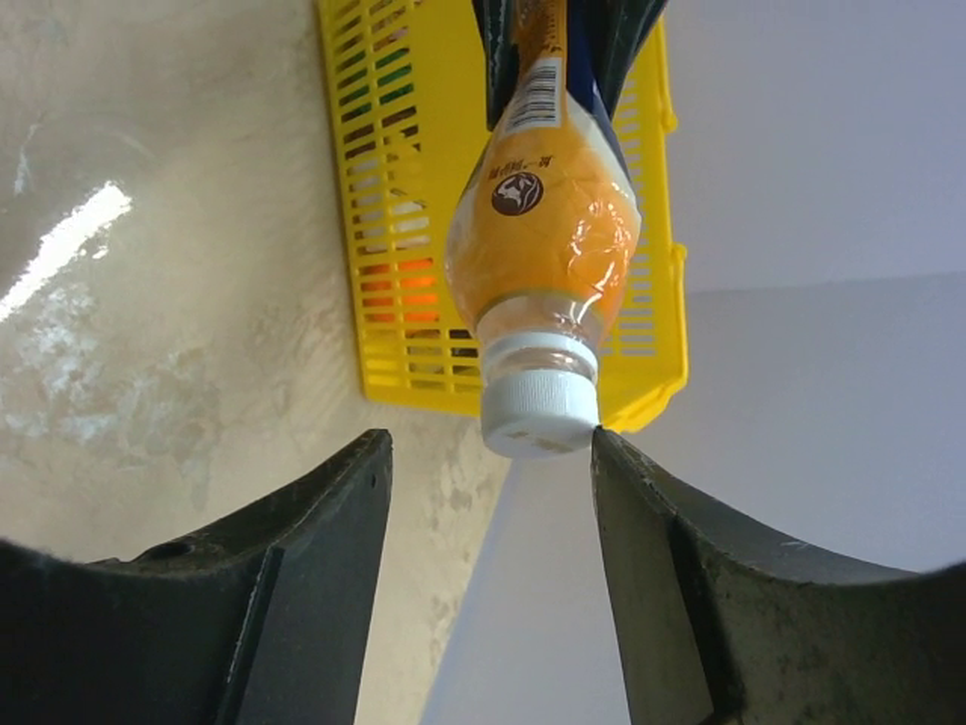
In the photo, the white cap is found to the right of the gripper.
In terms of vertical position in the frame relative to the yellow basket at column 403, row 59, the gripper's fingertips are further down.
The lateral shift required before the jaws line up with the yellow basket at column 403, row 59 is 0.073 m left.
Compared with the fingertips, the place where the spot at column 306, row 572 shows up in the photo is lower.
